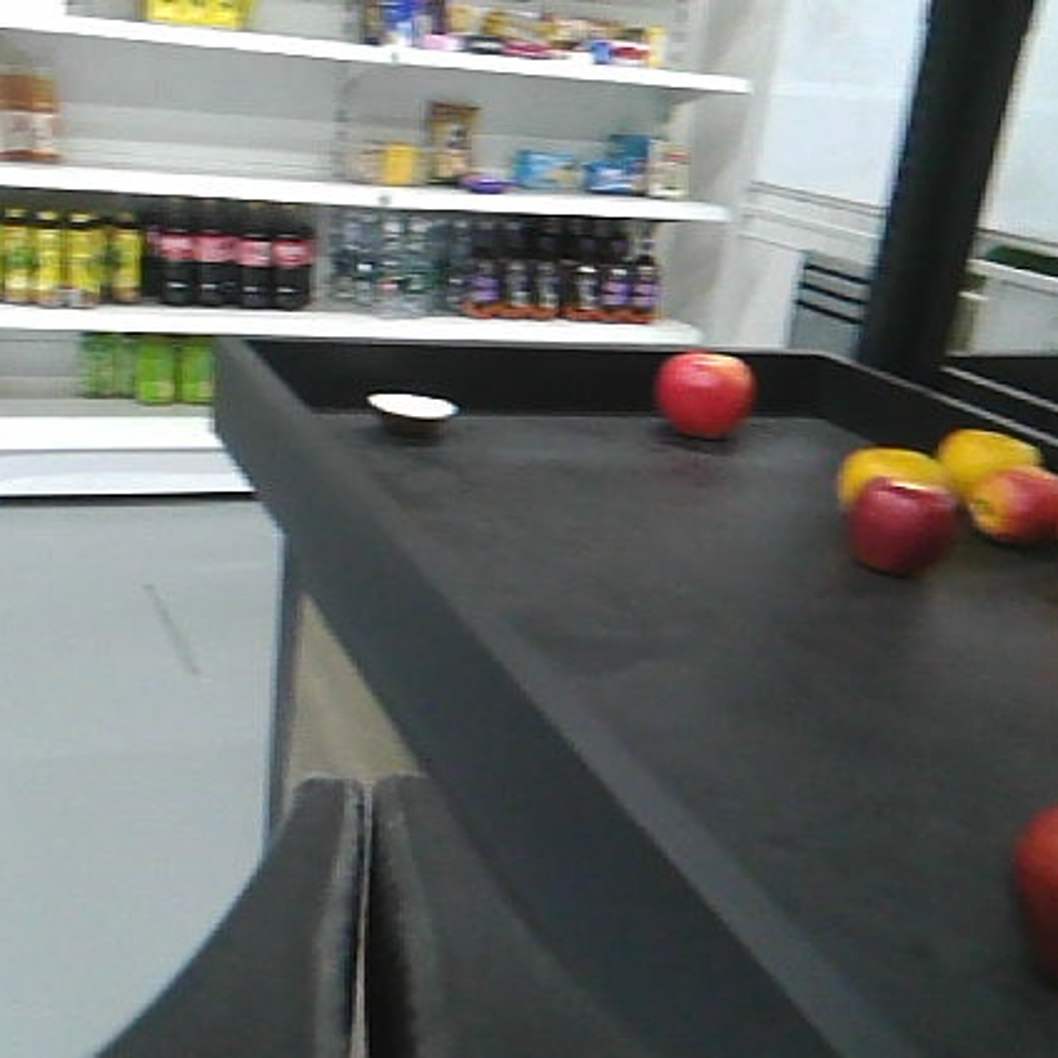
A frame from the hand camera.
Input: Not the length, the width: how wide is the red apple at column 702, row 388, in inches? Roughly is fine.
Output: roughly 4 inches
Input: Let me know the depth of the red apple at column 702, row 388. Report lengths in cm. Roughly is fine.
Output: Looks like 127 centimeters.
